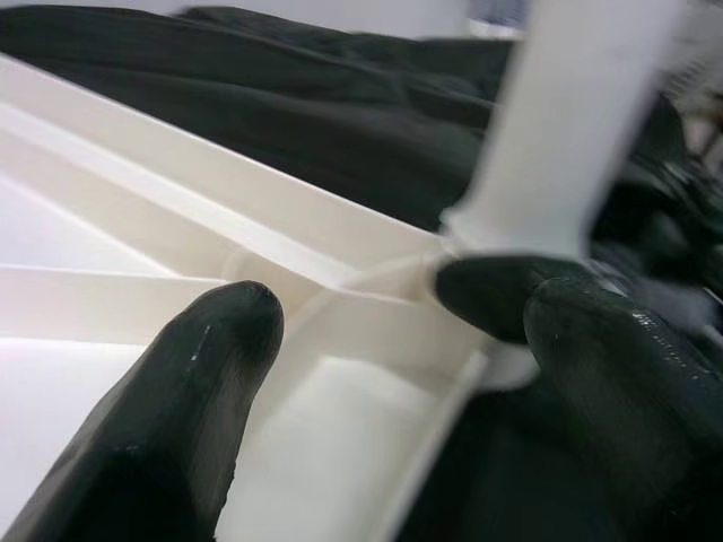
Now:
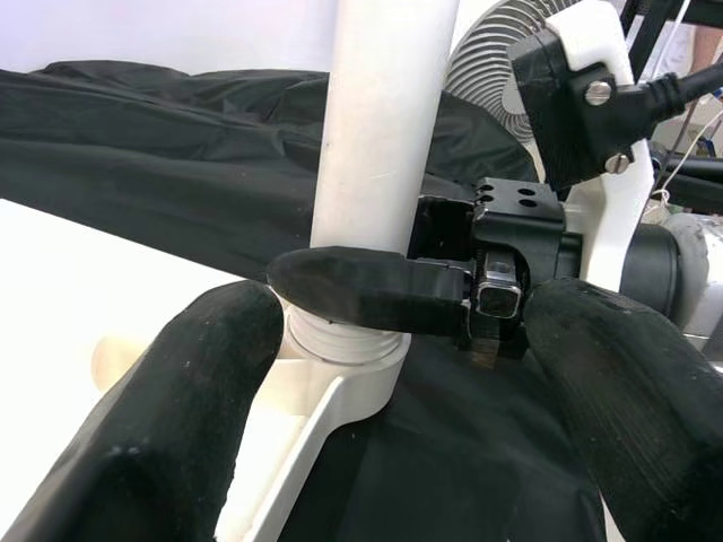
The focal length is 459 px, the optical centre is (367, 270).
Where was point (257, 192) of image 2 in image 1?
[379, 134]
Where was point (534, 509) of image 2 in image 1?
hidden
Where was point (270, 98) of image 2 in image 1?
[392, 47]
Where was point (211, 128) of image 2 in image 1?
[333, 71]
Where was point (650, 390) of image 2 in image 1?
on the gripper
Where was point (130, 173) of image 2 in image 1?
[254, 107]
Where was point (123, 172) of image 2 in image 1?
[247, 106]
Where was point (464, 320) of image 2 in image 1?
moved
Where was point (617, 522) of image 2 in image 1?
on the gripper
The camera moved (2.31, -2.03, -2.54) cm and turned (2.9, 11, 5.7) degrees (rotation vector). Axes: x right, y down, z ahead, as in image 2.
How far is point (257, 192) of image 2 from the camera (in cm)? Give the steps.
Same point in image 1: (379, 134)
Lens distortion: small
With the camera's turn undone = (379, 134) rotated by (-2.9, -11, -5.7) degrees = (278, 161)
Parallax in y = 161 - 192 = -31 px
Pixels from centre = 161 - 270 = -109 px
Depth = (focal length · move down - pixels from centre · move ahead) / parallax = (459 · (-2.03) - (-109) · (-2.54)) / (-31) = (-931.77 - 276.86) / (-31) = -1208.63 / (-31) = 39.0 cm
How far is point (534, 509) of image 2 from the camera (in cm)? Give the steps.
Same point in image 1: hidden, so can't triangulate
Depth by eye ≈ 18.5 cm
